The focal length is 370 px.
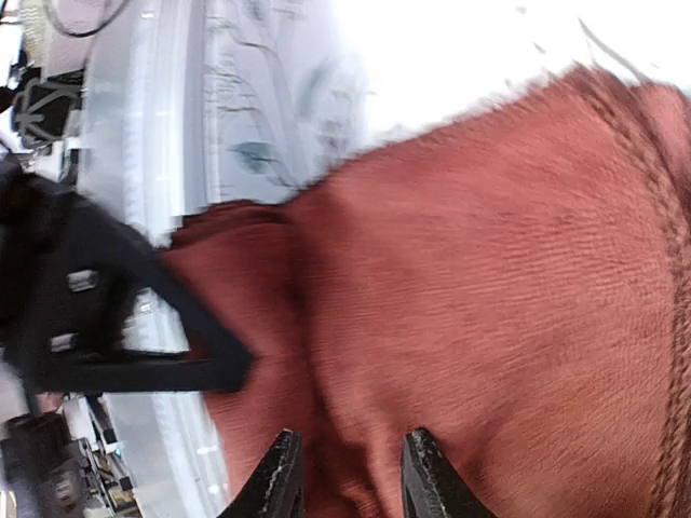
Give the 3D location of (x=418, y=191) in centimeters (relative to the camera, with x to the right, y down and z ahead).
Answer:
(2.0, -1.8, 10.1)

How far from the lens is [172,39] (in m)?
0.228

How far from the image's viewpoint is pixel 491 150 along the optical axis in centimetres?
8.6

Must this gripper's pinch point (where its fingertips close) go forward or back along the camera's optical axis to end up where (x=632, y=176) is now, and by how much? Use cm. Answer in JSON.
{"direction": "back", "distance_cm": 2.8}

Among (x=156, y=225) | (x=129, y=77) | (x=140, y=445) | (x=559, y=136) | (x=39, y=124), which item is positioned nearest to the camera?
(x=559, y=136)

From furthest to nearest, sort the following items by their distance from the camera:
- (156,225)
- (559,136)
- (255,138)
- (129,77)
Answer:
(129,77) > (156,225) > (255,138) > (559,136)

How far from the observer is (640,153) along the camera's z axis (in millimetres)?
63

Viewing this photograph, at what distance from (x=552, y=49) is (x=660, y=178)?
42mm

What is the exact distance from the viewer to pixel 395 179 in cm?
10.5

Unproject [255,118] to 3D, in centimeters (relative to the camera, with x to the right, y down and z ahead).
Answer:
(-4.2, -6.3, 15.6)

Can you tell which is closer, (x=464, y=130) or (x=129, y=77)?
(x=464, y=130)

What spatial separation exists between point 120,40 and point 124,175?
0.214 metres

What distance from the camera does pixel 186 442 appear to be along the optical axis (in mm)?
257

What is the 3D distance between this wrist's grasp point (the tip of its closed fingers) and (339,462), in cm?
2.9

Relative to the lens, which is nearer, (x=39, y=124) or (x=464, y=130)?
(x=464, y=130)

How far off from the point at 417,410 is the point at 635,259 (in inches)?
2.88

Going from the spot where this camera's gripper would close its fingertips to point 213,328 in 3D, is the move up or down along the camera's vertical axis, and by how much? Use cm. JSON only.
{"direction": "up", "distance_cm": 2.9}

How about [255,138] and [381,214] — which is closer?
[381,214]

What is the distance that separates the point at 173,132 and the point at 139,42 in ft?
0.548

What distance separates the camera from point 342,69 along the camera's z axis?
0.120 m

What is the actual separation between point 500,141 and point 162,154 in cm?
23.1

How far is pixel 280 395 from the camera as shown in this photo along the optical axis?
0.113 metres

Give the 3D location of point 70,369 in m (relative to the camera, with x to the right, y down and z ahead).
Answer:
(-0.085, 0.035, 0.088)

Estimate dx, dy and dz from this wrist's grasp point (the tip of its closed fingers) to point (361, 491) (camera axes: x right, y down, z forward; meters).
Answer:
(0.004, 0.030, 0.017)

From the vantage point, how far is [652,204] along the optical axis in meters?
0.062

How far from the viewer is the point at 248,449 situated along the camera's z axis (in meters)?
0.109
